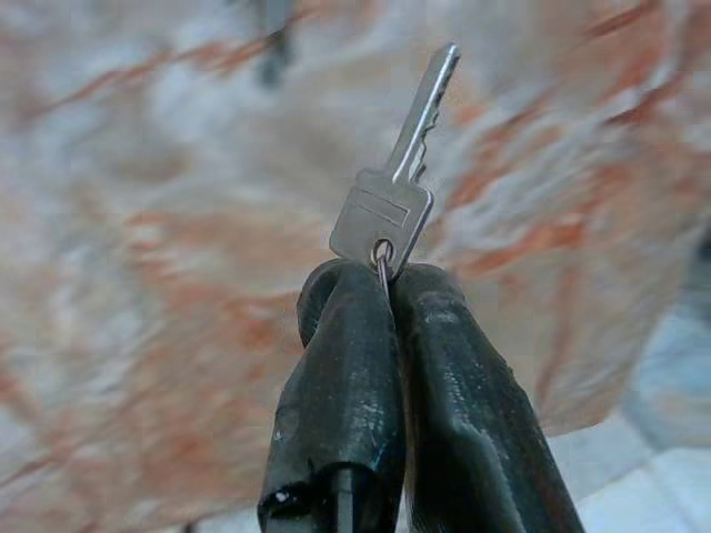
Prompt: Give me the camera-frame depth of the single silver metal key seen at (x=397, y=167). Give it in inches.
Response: ~4.1 inches.

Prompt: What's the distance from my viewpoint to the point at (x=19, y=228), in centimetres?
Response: ~29.7 centimetres.

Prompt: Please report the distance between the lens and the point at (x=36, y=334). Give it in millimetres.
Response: ~351 millimetres.

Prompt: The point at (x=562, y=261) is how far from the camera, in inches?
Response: ~17.3 inches.

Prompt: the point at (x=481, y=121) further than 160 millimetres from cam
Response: Yes.

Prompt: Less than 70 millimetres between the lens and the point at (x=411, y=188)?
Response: No.

